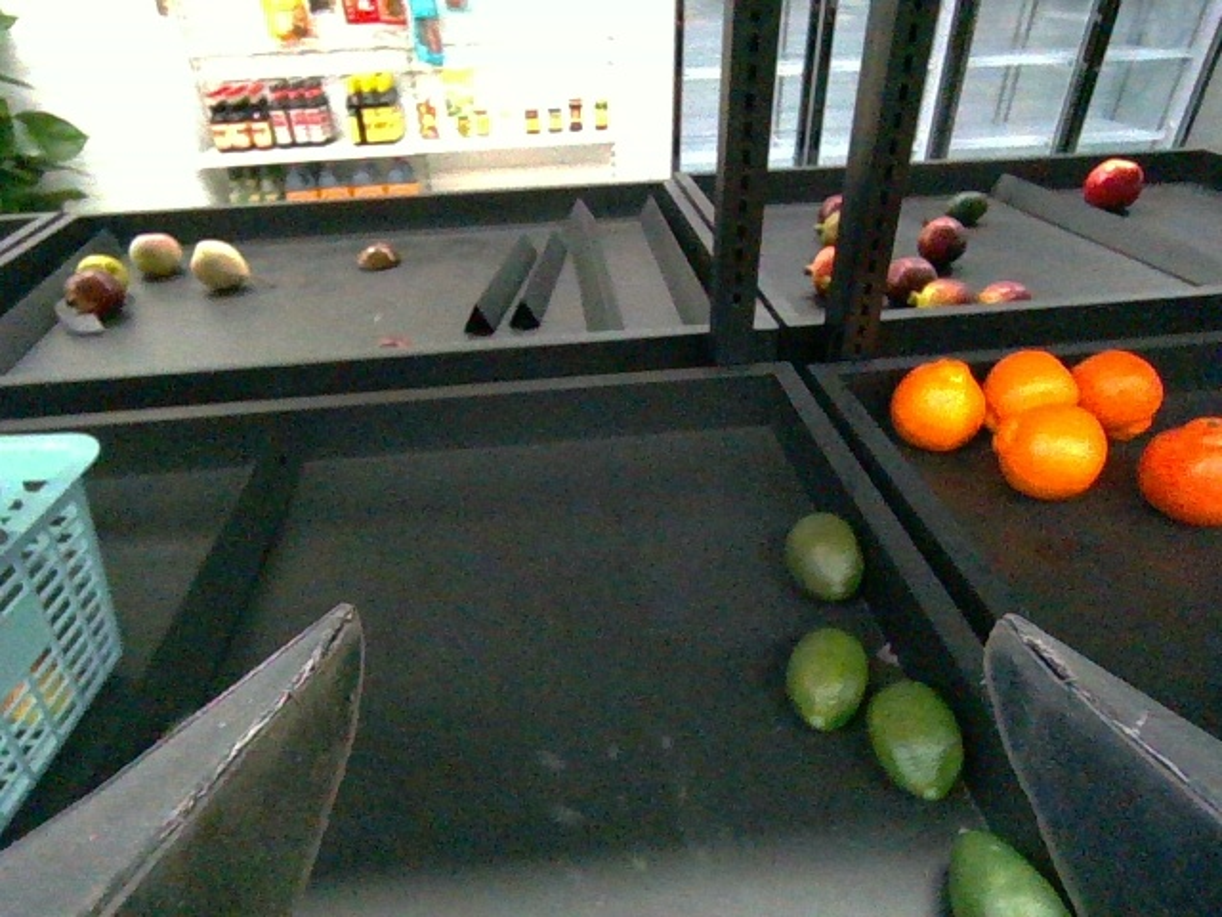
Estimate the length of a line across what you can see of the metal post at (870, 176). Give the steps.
True span ≈ 6.1 cm
Endpoints: (847, 173), (905, 182)
Span in pixels = √((905 - 847)² + (182 - 173)²) = 59 px
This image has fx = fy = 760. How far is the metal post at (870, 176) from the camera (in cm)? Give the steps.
Depth = focal length · true span / span in pixels = 760 · 6.1 / 59 = 78.6 cm
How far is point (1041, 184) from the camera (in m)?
1.63
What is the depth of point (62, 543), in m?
0.51
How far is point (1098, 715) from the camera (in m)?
0.08
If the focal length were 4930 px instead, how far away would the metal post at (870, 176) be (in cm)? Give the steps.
Depth = focal length · true span / span in pixels = 4930 · 6.1 / 59 = 509.7 cm
